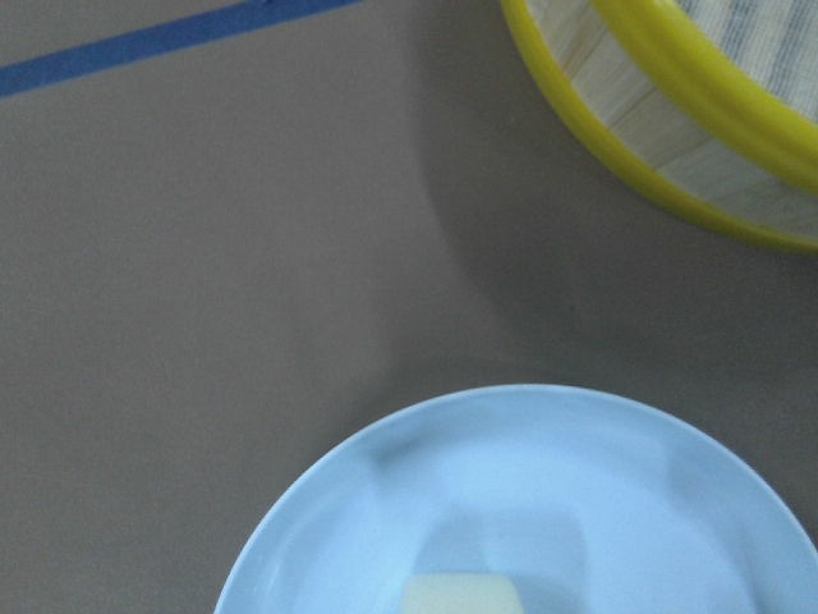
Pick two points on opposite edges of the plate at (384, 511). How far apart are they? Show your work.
Physical size ≈ 13.9 cm
Edges: (279, 499), (781, 499)
Apparent size = 781 - 279 = 502 px
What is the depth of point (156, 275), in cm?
18.7
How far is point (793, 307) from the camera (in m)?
0.188
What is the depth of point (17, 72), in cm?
18.7
